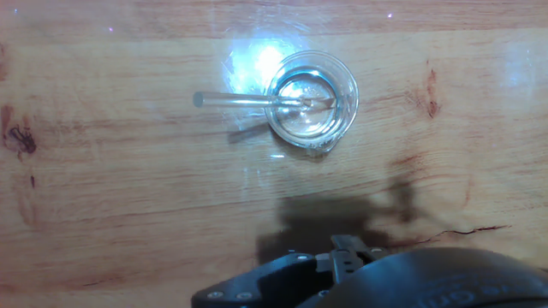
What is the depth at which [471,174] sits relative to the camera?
426 millimetres

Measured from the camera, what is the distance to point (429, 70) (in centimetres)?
41.8

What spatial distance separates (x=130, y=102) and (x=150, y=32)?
0.256 feet

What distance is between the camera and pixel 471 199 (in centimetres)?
42.8

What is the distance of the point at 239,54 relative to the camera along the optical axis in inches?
16.42

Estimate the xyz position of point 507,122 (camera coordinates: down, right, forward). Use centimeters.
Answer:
(-3.6, 24.7, 42.2)

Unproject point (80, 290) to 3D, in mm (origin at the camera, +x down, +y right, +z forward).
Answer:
(151, -224, 436)

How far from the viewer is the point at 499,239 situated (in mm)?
431

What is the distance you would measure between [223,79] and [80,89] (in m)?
0.15

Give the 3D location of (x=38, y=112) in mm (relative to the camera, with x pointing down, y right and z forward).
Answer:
(-47, -262, 422)

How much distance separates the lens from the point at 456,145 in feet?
1.39

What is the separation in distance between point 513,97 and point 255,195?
299 millimetres

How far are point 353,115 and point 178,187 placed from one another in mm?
206

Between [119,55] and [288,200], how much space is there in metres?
0.24

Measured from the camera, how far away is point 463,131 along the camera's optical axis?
42.3cm

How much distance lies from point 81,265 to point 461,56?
0.47 meters

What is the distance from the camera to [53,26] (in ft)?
1.36

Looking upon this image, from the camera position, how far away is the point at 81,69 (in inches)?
16.49
